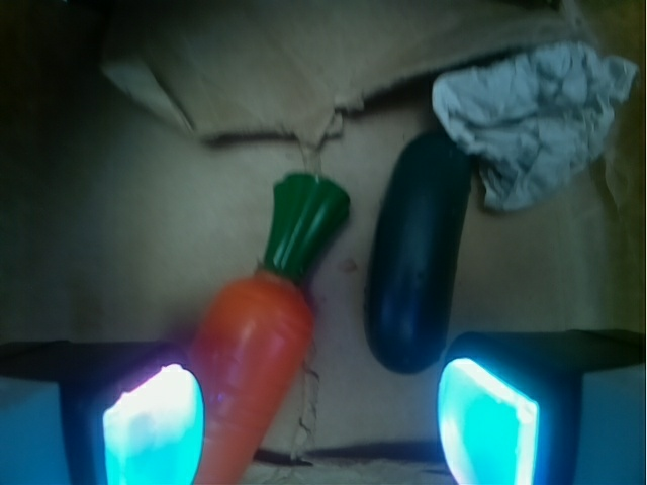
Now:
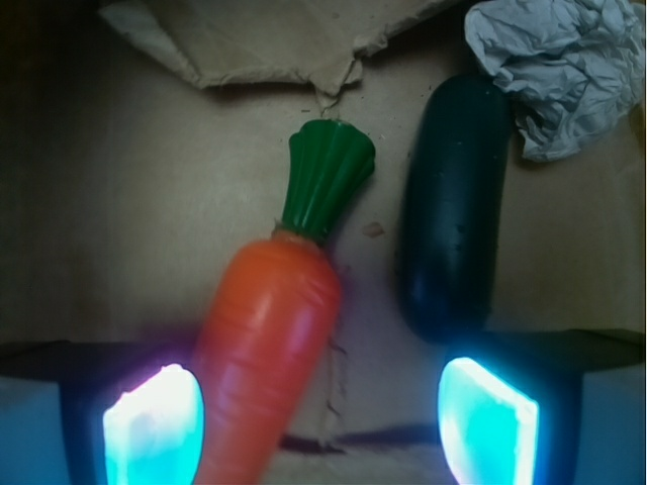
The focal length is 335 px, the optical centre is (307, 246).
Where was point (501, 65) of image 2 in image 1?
[464, 128]
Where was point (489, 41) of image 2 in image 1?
[453, 108]
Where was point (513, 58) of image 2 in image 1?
[474, 123]
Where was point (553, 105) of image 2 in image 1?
[509, 165]
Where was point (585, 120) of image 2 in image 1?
[538, 179]
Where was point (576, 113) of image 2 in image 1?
[529, 173]
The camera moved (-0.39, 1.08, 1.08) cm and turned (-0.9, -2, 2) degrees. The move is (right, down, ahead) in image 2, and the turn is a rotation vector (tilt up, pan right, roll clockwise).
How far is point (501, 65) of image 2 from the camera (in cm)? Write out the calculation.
Match in image 1: (464, 128)
Lens distortion: too large to triangulate
Estimated depth ≈ 8.5 cm
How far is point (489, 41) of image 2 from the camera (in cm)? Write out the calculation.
Match in image 1: (453, 108)
Lens distortion: too large to triangulate
Estimated depth ≈ 8.2 cm
